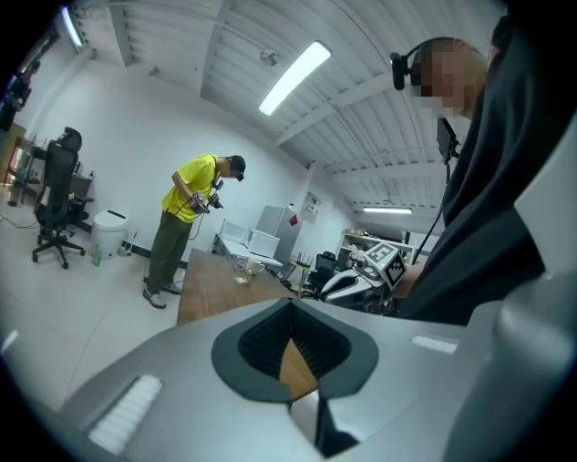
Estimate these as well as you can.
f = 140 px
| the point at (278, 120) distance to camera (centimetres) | 204.2 |
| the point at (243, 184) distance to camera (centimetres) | 222.4 |
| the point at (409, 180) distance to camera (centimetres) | 209.4 |
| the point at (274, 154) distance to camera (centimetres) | 246.9 |
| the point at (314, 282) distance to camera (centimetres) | 281.2 |
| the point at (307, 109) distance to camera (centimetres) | 166.6 |
